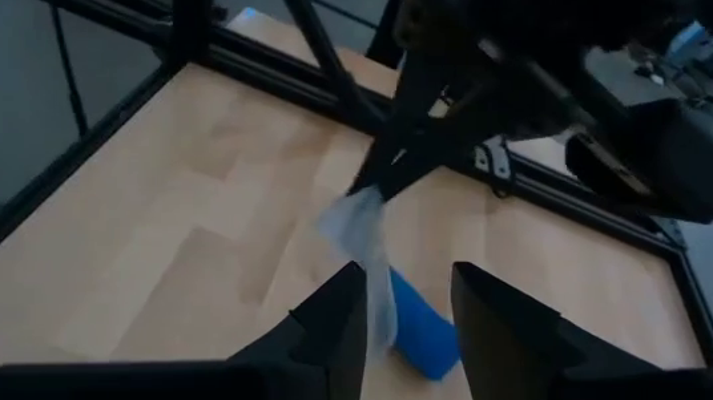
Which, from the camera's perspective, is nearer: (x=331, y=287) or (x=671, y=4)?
(x=331, y=287)

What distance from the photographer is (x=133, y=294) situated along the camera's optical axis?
1.136 feet

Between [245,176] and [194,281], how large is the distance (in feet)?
0.44

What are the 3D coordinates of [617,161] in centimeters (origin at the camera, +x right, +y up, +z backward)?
(9.7, 1.4, -15.6)

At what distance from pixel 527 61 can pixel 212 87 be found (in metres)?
0.47

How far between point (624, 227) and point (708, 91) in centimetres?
426.4

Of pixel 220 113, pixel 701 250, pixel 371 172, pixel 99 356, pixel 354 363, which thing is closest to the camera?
pixel 354 363

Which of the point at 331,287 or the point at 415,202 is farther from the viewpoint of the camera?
the point at 415,202

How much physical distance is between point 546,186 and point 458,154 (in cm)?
51.1

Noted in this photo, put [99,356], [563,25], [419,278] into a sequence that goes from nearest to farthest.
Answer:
[563,25]
[99,356]
[419,278]

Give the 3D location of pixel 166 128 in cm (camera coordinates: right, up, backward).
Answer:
(-20.4, 7.7, -47.1)

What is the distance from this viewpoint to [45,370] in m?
0.04

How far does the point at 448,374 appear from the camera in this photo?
1.272ft

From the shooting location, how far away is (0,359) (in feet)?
0.95

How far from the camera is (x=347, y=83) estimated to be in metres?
0.54

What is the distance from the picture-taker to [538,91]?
14.3cm

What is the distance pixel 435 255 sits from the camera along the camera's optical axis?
476 mm

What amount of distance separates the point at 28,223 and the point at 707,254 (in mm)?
2726

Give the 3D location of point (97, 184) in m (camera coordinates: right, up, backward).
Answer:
(-0.237, 0.015, -0.400)

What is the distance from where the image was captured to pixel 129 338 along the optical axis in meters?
0.32

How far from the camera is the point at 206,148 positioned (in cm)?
47.0

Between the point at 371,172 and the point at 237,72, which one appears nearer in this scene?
the point at 371,172

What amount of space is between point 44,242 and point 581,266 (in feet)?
1.90
